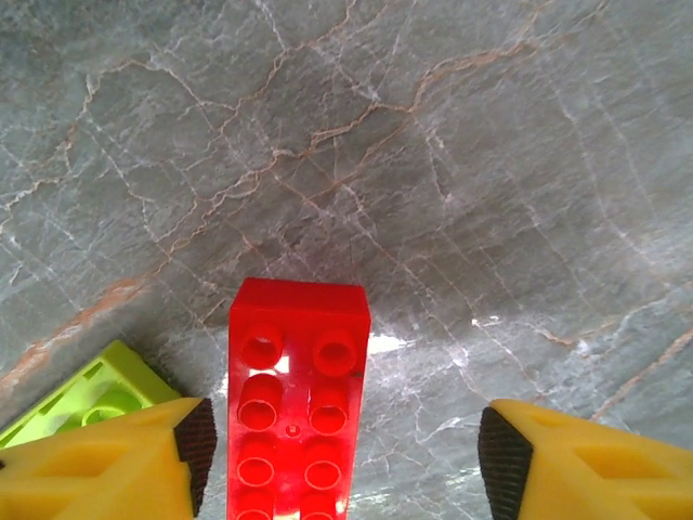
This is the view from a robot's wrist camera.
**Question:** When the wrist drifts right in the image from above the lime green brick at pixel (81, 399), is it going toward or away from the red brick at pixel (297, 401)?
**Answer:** toward

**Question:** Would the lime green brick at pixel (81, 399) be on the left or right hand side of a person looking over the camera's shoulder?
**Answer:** left

